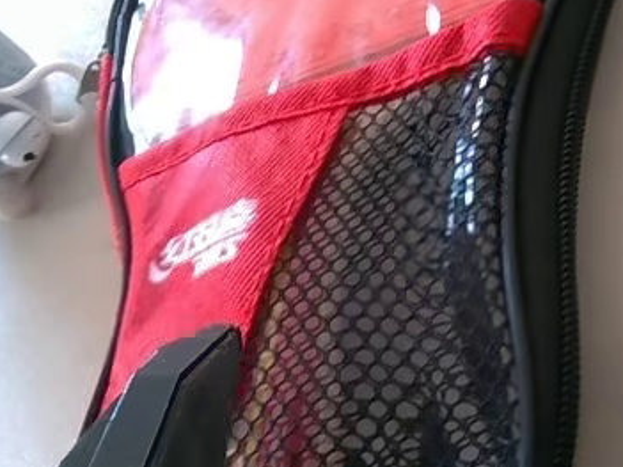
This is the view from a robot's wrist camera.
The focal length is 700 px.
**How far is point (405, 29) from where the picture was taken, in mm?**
170

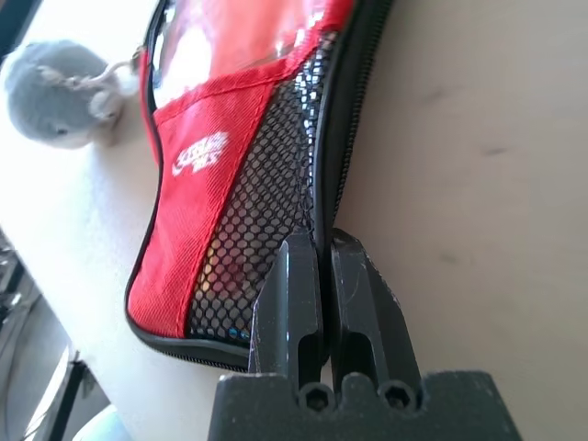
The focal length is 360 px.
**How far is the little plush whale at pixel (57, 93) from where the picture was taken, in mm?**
226

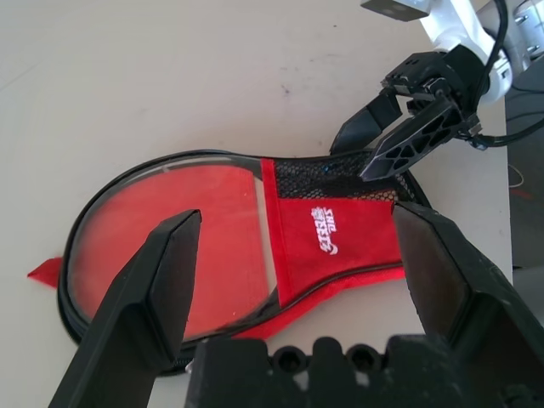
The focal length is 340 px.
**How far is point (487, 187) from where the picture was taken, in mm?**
315

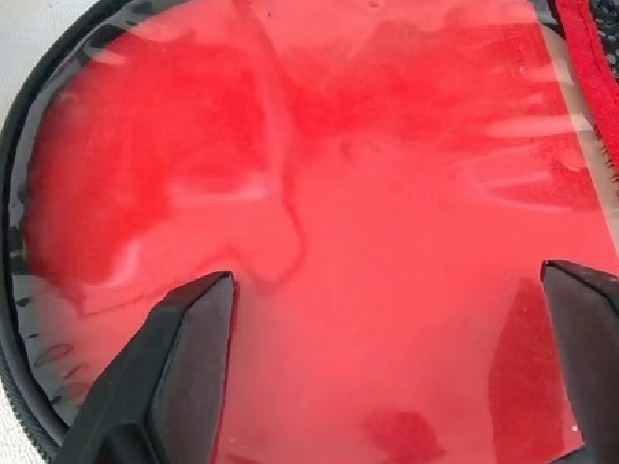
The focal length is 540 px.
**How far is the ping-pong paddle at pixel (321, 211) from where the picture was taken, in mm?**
146

